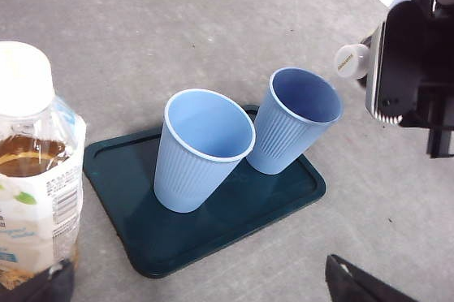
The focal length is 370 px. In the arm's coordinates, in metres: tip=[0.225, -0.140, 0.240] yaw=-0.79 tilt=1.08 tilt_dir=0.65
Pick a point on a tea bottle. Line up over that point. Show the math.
Tea bottle: pixel (20, 162)
Where the gripper would land: below the picture
Offset right in the picture ≈ -0.079 m
Offset up in the picture ≈ 0.062 m
Picture right, in the arm's axes = (cos(yaw), sin(yaw)) = (cos(-0.79), sin(-0.79)) = (0.704, -0.710)
Picture up, in the arm's axes = (-sin(yaw), cos(yaw)) = (0.710, 0.704)
Move = offset right × picture right + offset up × picture up = -0.079 × (0.704, -0.710) + 0.062 × (0.710, 0.704) = (-0.012, 0.100) m
Goal = tip + move = (0.225, -0.140) + (-0.012, 0.100) = (0.213, -0.040) m
Length of the move = √((-0.012)² + 0.100²) = 0.101 m
Lined up before the move (within 0.02 m)? 0.101 ≥ 0.02, so no
